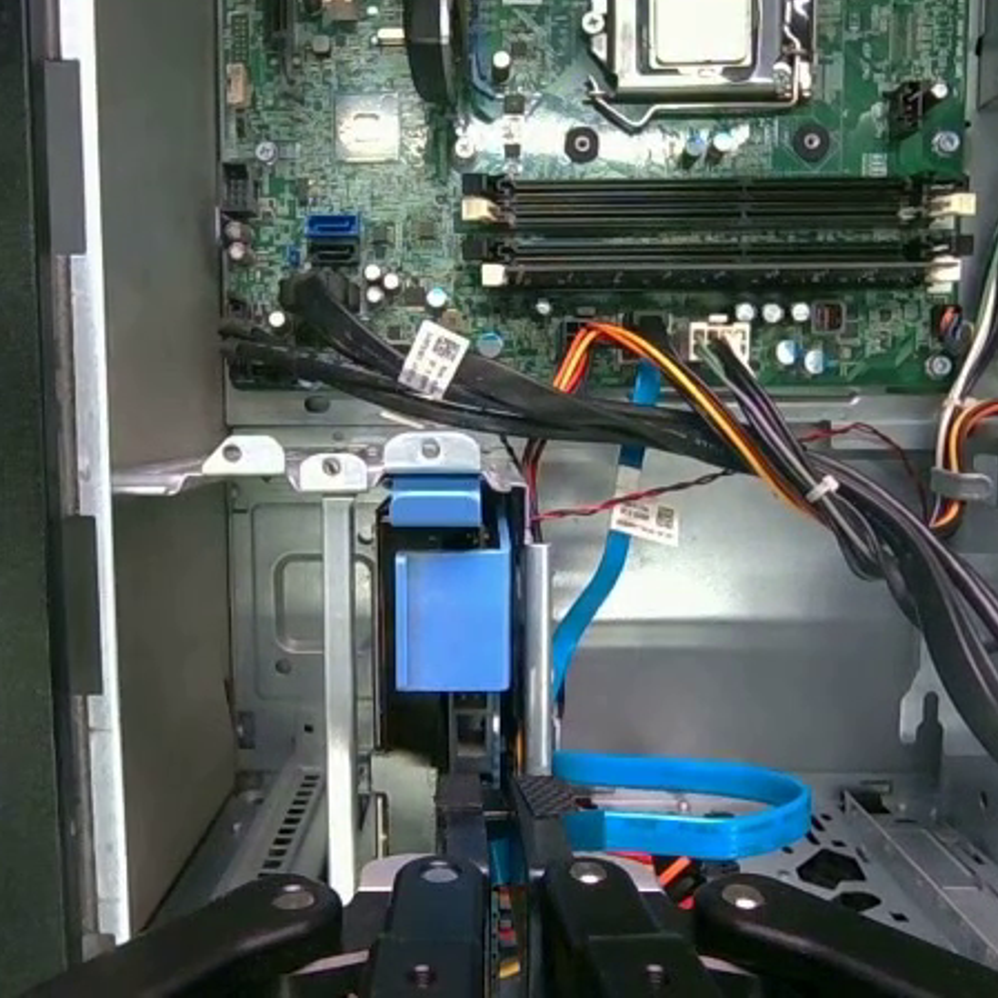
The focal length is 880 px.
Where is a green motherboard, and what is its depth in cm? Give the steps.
Position in the image: (330, 132)
Endpoints: (223, 161), (963, 161)
Apparent span = 963 - 223 = 740 px
Actual span ~ 24.5 cm
Depth = focal length * actual span / apparent span = 880 * 24.5 / 740 = 29.1 cm
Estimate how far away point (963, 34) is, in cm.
28.6
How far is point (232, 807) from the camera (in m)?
0.296
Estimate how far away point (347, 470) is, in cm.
16.1
